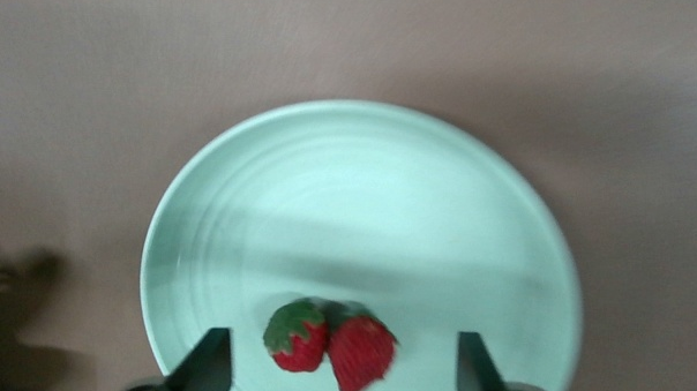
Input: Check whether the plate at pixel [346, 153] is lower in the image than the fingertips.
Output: no
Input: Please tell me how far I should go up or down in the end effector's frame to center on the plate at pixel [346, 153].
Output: up 3 inches
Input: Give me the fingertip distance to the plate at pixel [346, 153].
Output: about 3 inches
